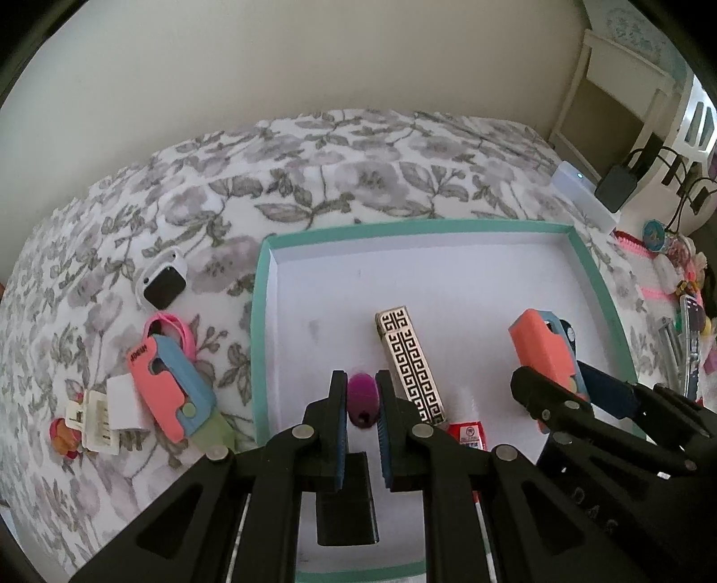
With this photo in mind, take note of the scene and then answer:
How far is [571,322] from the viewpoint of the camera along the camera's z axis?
0.187 meters

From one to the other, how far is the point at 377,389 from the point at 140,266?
0.883 ft

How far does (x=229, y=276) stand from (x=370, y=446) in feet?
0.552

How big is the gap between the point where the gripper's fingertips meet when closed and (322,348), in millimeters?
56

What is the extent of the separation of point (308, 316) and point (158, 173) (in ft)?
1.138

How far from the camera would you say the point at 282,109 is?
0.352 meters

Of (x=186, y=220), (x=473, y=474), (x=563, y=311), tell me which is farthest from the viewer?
(x=186, y=220)

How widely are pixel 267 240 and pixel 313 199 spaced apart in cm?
8.4

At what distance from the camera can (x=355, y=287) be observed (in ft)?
0.658

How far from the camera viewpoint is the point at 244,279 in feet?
0.684

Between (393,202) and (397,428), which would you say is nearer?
(397,428)

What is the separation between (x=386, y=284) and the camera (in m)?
0.201

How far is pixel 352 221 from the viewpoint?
0.231 meters

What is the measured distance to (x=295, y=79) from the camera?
312mm

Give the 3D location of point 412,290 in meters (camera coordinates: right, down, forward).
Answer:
(0.041, -0.013, 0.200)

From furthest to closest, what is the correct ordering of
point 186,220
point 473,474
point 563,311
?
1. point 186,220
2. point 563,311
3. point 473,474

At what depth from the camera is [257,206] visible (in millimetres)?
244

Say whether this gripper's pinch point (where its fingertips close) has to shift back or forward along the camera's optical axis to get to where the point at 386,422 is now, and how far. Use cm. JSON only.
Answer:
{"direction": "back", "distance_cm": 4.5}

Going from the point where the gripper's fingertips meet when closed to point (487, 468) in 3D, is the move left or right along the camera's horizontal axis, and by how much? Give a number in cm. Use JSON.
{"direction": "right", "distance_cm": 3.9}

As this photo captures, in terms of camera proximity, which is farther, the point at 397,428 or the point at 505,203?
the point at 505,203

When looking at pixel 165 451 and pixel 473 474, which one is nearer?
pixel 473 474

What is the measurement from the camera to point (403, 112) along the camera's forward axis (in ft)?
1.108

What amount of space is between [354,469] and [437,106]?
514 millimetres

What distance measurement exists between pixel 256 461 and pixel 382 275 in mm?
161

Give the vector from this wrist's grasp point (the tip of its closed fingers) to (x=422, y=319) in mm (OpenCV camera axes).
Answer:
(46, -27, 59)

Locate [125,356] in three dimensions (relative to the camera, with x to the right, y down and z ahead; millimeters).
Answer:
(-205, 42, 176)

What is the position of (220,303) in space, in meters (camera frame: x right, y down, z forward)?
(-0.109, -0.004, 0.199)
